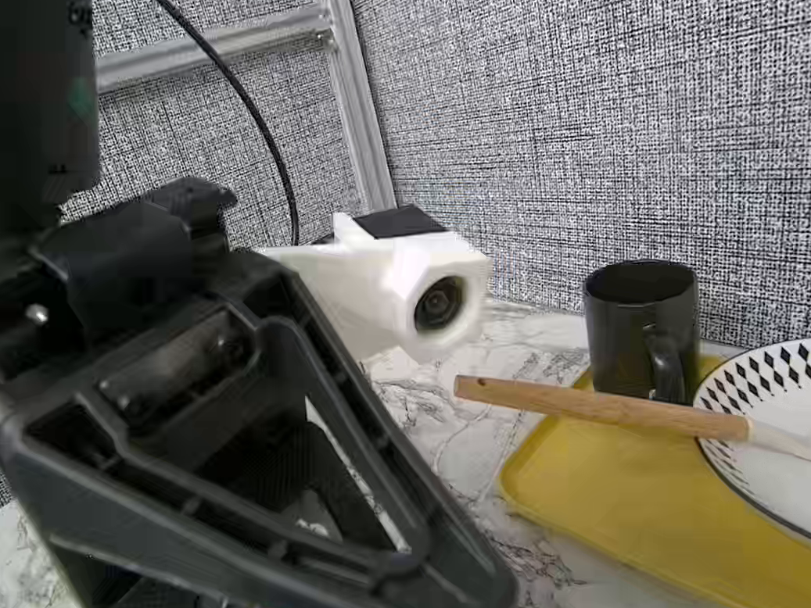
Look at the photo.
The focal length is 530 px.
With the gripper as reference, the yellow plastic tray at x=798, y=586 sits to the right.
To line the gripper up with the black mug, it needs to move 22.5 cm right.
The lateral move that lines the hand up with the wooden handle is 15.4 cm right.
In the pointing direction, the distance still to close between the jaws and the black mug is 28.7 cm.
The approach depth from the fingertips to the wooden handle is about 20.5 cm.
